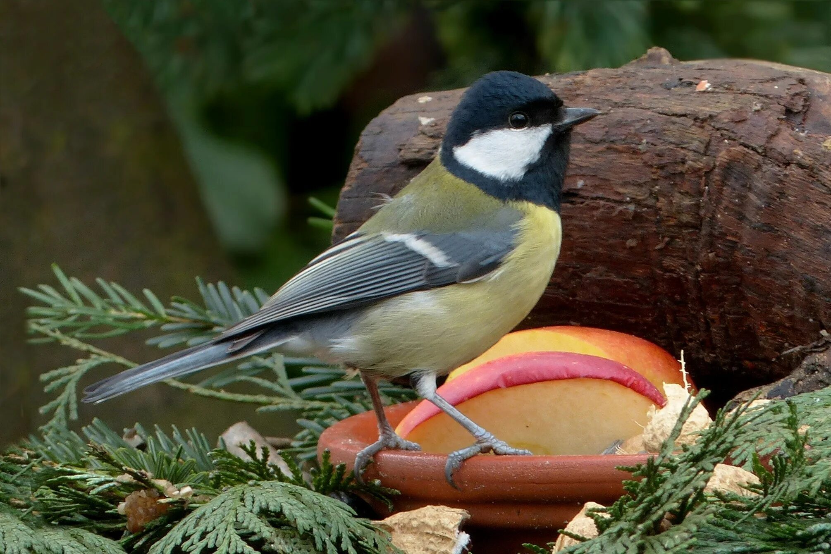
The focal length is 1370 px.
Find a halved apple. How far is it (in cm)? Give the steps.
Pixel: (540, 404)
Edge pixels: (400, 422), (662, 395)
Span in pixels = √((662 - 400)² + (422 - 395)²) = 263 px
Actual span ≈ 6.1 cm
Depth = focal length × actual span / span in pixels = 1370 × 6.1 / 263 = 31.8 cm
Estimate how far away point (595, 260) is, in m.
0.37
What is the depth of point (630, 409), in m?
0.32
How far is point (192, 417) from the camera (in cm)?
46.8
